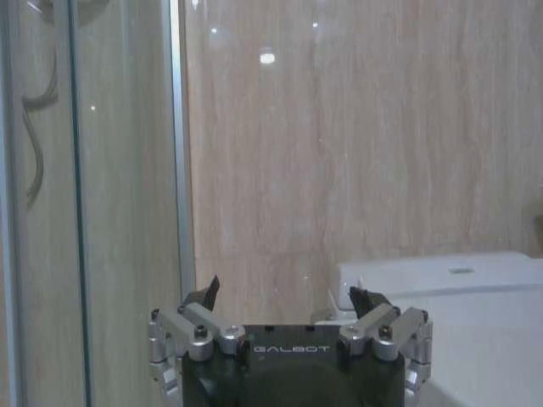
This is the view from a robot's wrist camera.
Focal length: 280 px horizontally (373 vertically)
- From this vantage point, how far off is the surface at (310, 36) in cm? Leave out the unit.
= 73.9
- Measure the surface at (247, 175) to the surface at (488, 78), straight line. In cm, please. Leave out the unit.
= 66.3
- Camera-to-surface at (192, 26) range in cm? Leave out the unit.
= 73.7
- How much distance separates the camera from the surface at (488, 78) in cm? Leave out the unit.
= 72.3
- How far does the surface at (270, 82) lie from the point of view of this shot in cm? Leave out the unit.
= 73.0
